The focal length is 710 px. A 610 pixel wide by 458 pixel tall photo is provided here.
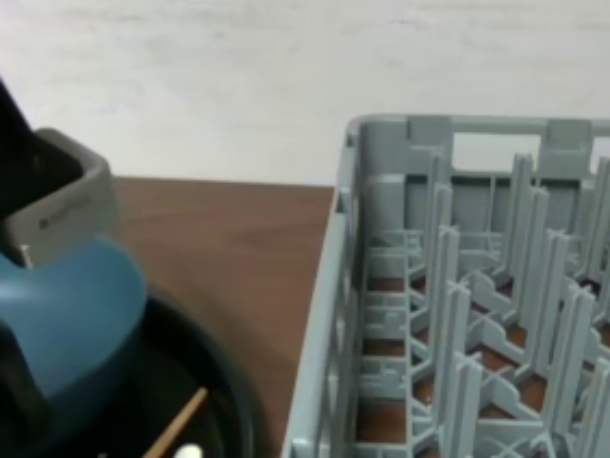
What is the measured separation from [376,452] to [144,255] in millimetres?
274

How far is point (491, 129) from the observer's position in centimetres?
47.2

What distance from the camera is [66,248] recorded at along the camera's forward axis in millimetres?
245

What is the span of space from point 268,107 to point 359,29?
10.1 cm

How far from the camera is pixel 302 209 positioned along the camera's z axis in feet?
1.941

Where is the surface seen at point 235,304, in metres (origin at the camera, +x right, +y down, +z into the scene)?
(-0.044, 0.050, 0.462)

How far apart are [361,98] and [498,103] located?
0.368ft

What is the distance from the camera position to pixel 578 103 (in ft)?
1.844

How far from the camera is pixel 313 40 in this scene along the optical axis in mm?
581

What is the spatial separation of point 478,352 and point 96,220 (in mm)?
235

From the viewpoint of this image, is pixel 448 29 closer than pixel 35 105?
Yes

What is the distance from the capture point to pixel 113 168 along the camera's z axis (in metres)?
0.662

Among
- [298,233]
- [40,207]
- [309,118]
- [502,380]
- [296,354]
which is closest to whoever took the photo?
[40,207]

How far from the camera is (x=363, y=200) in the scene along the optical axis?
0.467 metres

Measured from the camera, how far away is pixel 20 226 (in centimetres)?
23.2

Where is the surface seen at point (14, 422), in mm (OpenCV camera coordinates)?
(-100, 67, 246)

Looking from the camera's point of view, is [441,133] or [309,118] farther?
[309,118]

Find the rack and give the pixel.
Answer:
[587,331]
